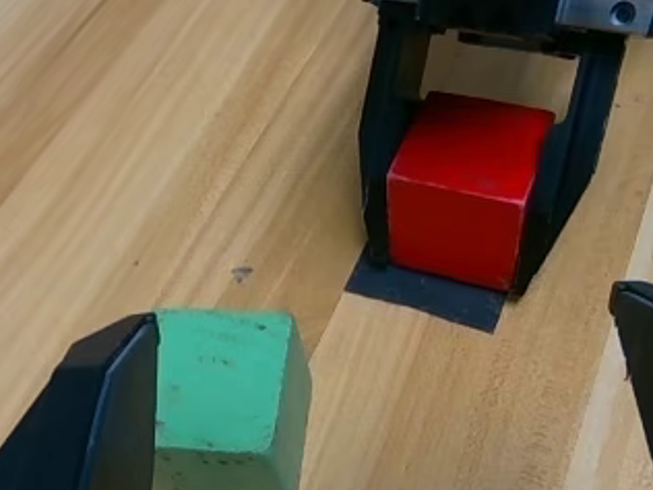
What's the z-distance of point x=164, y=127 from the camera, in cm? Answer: 31.8 cm
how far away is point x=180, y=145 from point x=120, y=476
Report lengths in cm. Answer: 22.7 cm
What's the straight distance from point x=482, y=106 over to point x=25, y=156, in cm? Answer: 17.7 cm
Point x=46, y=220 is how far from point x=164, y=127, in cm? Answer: 5.8 cm
